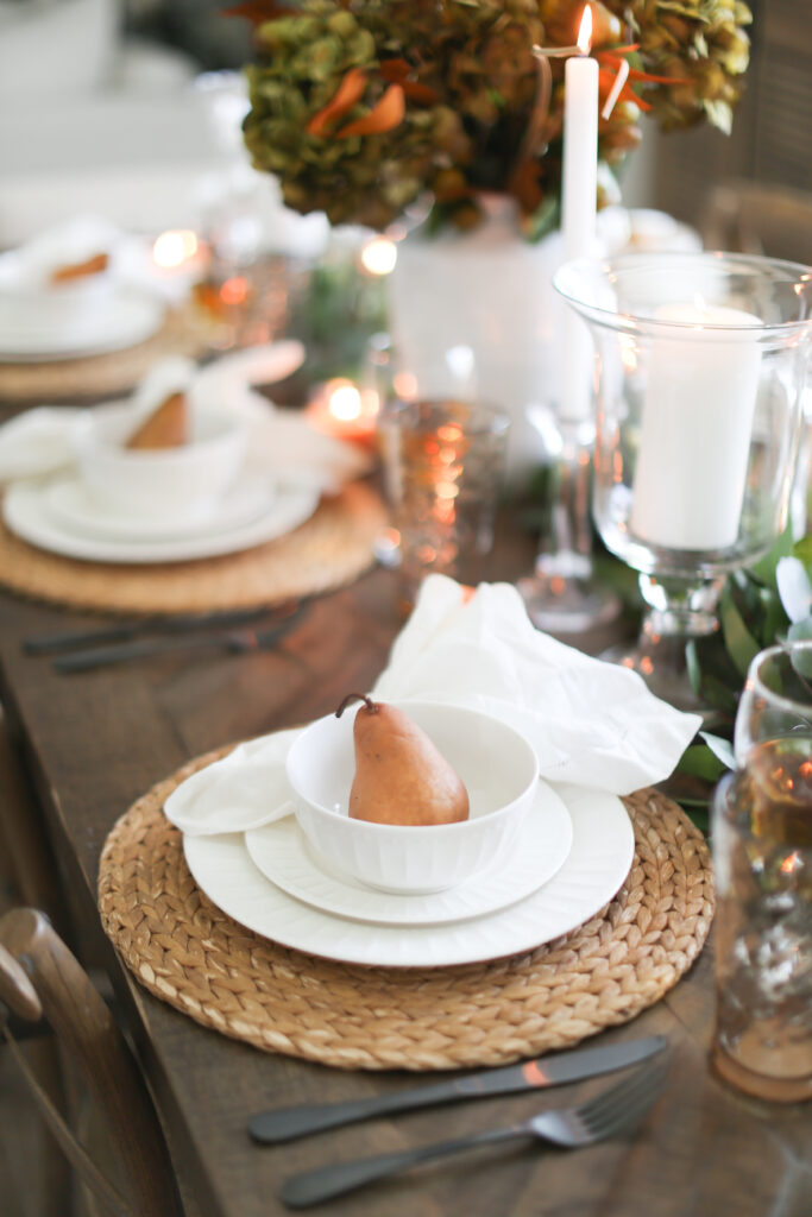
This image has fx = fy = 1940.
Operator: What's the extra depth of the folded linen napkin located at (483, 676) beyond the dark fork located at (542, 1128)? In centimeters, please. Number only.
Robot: 27.6
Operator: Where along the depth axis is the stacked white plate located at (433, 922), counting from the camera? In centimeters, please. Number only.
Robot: 112.0
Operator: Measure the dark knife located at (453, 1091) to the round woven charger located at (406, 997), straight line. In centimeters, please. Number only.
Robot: 7.9
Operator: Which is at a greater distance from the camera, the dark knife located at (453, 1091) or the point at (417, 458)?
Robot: point at (417, 458)
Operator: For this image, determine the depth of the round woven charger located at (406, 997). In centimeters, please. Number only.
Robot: 111.1
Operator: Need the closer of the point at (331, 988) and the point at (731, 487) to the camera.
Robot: point at (331, 988)
